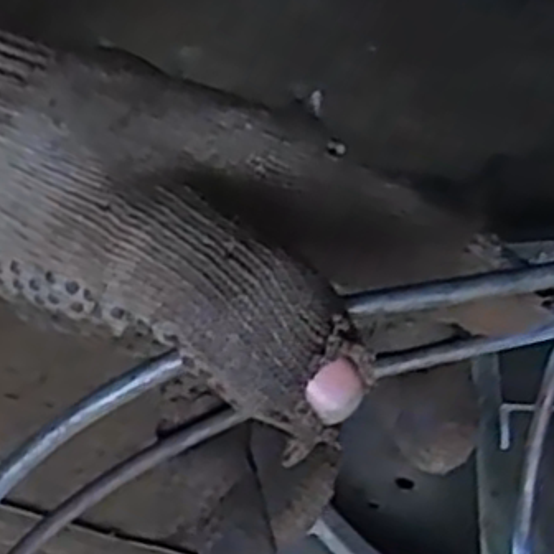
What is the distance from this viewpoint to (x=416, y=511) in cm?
43.7

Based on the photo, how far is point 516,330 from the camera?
0.878 ft

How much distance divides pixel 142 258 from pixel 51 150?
0.033 m

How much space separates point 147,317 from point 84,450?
1329mm

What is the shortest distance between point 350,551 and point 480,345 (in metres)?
0.166

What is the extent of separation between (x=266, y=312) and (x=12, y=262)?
0.058 meters

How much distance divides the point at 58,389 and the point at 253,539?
4.334 ft

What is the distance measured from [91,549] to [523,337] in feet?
3.881

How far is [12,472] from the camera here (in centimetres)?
20.9

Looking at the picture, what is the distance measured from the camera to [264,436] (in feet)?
0.872

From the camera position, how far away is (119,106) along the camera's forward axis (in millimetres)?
220

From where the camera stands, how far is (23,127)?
21.3 cm

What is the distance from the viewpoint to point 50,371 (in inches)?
61.24

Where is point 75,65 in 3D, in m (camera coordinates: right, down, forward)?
(-0.043, -0.045, 0.225)

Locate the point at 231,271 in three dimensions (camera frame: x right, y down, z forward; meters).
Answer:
(-0.008, -0.001, 0.185)

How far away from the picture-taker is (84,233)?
199 millimetres

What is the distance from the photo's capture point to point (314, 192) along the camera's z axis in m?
0.228

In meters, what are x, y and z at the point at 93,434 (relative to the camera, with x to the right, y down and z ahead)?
(-0.264, 0.226, 1.470)
